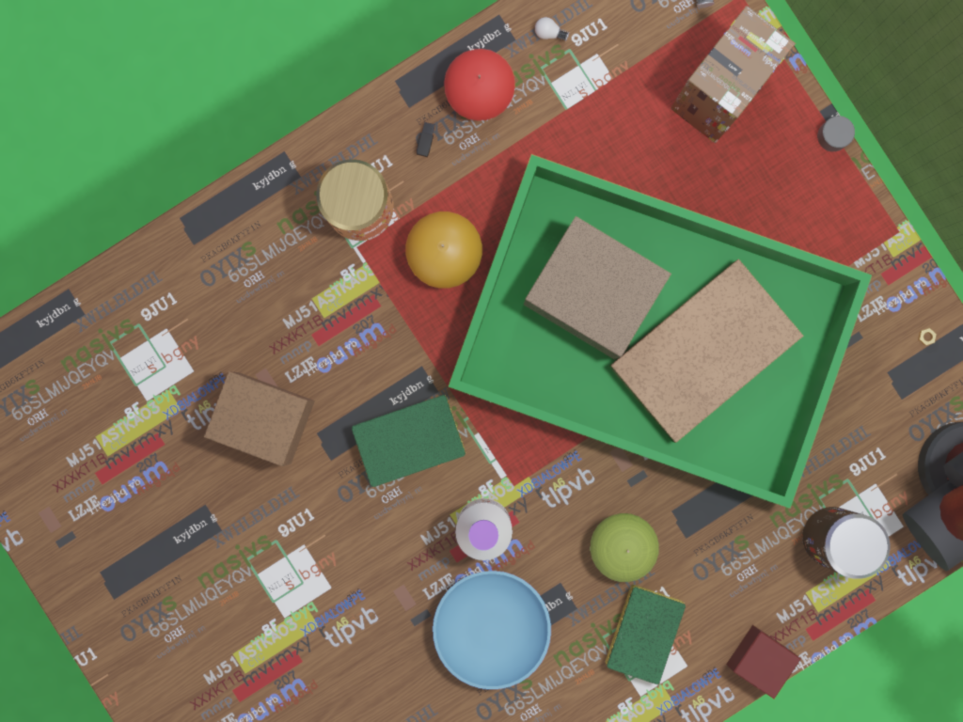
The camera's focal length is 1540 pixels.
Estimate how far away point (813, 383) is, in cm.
167.6
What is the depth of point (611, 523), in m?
1.636
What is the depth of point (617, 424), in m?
1.688
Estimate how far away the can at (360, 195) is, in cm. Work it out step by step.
Actual span ≈ 7.3 cm
Edges: (328, 222), (383, 177)
Span in pixels = sqrt((383 - 328)^2 + (222 - 177)^2) = 71 px
Depth = focal length * actual span / span in pixels = 1540 * 7.3 / 71 = 158.3 cm
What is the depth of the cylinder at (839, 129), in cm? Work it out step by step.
Actual span ≈ 4.1 cm
Edges: (822, 147), (850, 120)
Span in pixels = sqrt((850 - 822)^2 + (147 - 120)^2) = 39 px
Depth = focal length * actual span / span in pixels = 1540 * 4.1 / 39 = 161.9 cm
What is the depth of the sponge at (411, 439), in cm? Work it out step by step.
Actual span ≈ 10.7 cm
Edges: (361, 457), (455, 424)
Span in pixels = sqrt((455 - 361)^2 + (457 - 424)^2) = 100 px
Depth = focal length * actual span / span in pixels = 1540 * 10.7 / 100 = 164.8 cm
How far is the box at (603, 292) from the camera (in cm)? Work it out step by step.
Actual span ≈ 11.5 cm
Edges: (549, 260), (644, 317)
Span in pixels = sqrt((644 - 549)^2 + (317 - 260)^2) = 111 px
Depth = focal length * actual span / span in pixels = 1540 * 11.5 / 111 = 159.5 cm
